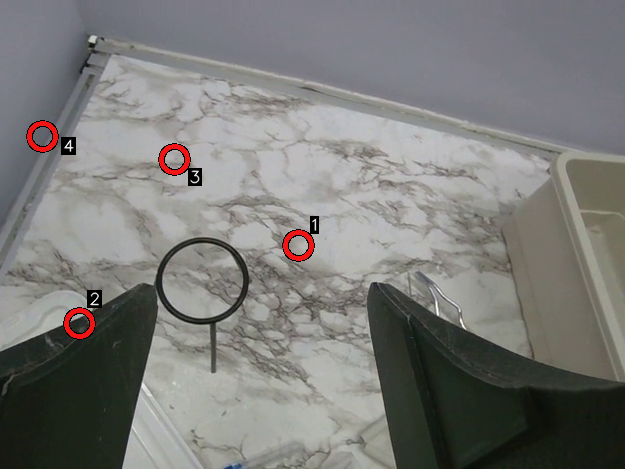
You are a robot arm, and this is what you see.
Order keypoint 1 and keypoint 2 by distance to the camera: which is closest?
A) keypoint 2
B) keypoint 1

A

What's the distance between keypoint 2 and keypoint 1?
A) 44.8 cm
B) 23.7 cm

A

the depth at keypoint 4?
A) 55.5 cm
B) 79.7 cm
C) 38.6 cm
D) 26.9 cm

A

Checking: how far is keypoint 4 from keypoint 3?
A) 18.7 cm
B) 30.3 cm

A

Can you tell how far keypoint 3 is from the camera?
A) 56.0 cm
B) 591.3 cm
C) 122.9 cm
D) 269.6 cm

A

